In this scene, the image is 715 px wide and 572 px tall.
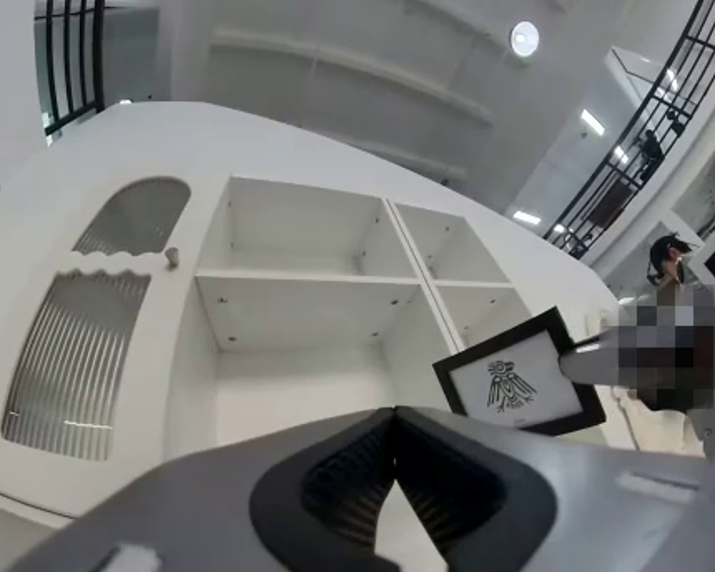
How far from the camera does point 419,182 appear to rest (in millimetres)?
1596

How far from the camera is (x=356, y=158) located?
5.099ft

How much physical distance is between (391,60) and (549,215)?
13.486ft

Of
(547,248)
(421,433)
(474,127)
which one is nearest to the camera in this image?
(421,433)

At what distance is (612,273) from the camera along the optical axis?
9.231 feet

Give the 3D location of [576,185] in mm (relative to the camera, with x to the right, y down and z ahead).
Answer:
(4421, -2146, 3796)

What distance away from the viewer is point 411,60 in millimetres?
2936

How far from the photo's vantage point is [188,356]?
31.8 centimetres

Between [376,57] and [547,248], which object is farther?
[376,57]

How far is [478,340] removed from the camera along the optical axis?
66.7cm

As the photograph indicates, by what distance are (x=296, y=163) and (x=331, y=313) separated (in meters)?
1.09

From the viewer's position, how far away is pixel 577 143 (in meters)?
3.42

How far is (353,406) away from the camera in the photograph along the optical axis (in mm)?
516

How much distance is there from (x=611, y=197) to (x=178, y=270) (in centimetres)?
528.6

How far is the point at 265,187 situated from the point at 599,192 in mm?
5168

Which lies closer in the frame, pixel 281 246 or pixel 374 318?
pixel 374 318

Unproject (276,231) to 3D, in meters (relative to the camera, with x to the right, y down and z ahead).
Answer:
(-0.222, -0.147, 0.681)

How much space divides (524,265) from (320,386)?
1265mm

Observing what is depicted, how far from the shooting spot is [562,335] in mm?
166

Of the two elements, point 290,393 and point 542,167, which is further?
point 542,167

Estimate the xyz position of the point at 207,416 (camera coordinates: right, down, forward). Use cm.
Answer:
(-25.6, 21.3, 37.1)

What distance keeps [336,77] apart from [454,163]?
2.54m

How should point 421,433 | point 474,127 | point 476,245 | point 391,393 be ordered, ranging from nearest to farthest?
point 421,433
point 391,393
point 476,245
point 474,127
